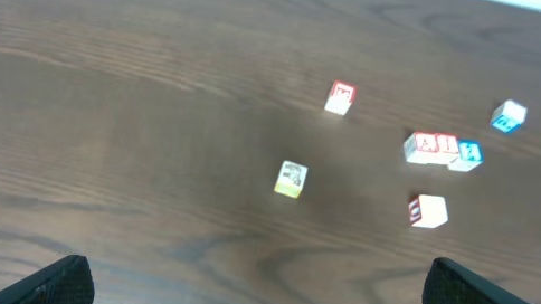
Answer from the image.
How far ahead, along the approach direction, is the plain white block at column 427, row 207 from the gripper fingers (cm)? 28.7 cm
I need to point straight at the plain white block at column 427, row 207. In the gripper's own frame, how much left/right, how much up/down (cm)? Right 20.6 cm / down 18.4 cm
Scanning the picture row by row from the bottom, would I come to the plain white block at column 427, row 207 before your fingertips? No
